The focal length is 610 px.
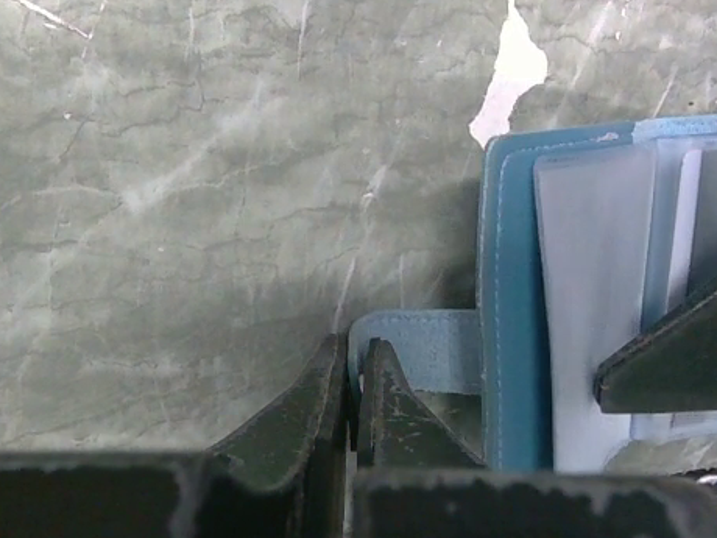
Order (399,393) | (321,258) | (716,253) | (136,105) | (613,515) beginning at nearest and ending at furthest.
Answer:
(613,515) < (399,393) < (136,105) < (321,258) < (716,253)

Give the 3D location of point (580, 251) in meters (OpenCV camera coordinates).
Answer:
(0.052, -0.004, 0.140)

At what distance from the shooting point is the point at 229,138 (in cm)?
13.5

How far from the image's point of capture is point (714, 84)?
0.573ft

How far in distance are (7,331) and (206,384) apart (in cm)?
4.3

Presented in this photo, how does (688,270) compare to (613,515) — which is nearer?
(613,515)

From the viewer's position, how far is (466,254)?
16.1cm

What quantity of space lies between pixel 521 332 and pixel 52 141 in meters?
0.104

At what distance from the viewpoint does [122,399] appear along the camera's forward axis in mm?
141

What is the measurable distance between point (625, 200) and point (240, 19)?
102mm

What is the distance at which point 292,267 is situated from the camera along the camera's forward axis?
5.78 inches

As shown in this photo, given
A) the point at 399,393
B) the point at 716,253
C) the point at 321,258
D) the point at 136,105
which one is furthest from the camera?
the point at 716,253

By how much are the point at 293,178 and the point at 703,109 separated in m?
0.124

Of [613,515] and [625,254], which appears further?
[625,254]

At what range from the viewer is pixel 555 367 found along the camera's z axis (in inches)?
5.40

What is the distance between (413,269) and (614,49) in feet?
0.263

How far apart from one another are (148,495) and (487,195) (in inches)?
3.93

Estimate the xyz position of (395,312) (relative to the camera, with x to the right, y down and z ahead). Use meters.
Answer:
(0.009, 0.011, 0.152)

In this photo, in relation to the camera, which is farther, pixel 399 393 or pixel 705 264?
pixel 705 264

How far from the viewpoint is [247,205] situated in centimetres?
14.0

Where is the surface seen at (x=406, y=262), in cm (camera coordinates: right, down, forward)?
(1.2, -0.2, 15.6)

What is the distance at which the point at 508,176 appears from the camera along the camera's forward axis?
0.398ft

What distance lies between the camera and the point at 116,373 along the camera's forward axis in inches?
5.49
